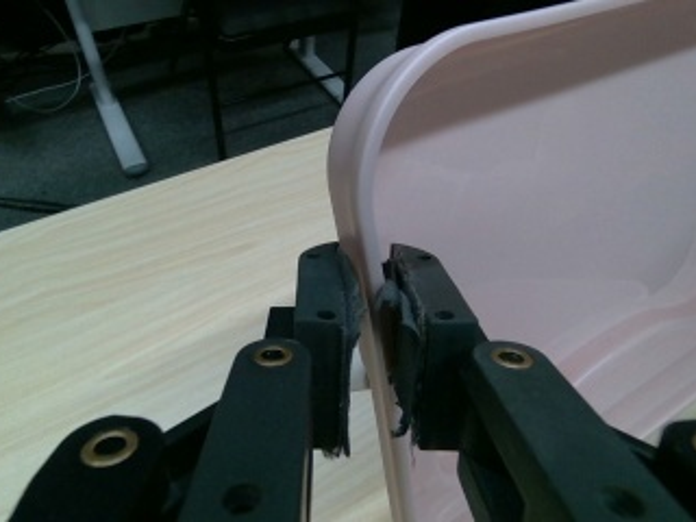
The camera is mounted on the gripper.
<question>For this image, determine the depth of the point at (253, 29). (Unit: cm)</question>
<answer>Depth: 115.4 cm.</answer>
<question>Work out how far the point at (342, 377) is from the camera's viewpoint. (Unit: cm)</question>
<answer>8.0 cm or so.</answer>
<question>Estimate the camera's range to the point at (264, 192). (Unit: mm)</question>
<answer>Around 445 mm.</answer>
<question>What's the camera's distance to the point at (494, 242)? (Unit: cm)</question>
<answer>Close to 16.8 cm.</answer>
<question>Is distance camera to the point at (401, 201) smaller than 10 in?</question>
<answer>yes</answer>
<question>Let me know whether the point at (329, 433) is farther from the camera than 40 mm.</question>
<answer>yes</answer>
